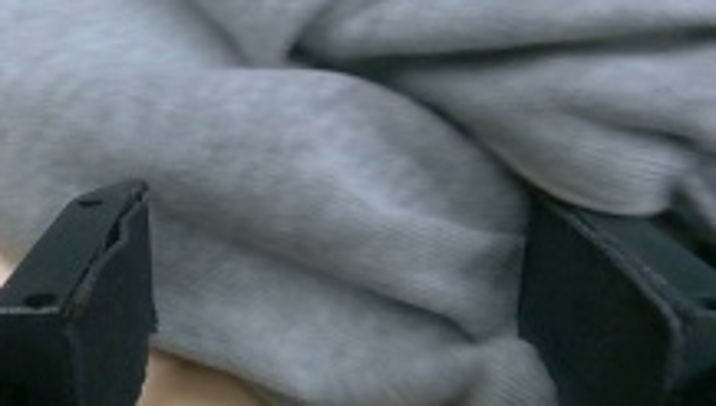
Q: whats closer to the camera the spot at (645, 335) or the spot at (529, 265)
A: spot at (645, 335)
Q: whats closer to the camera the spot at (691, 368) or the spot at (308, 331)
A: spot at (691, 368)
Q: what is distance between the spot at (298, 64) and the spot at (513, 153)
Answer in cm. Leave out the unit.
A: 3.2
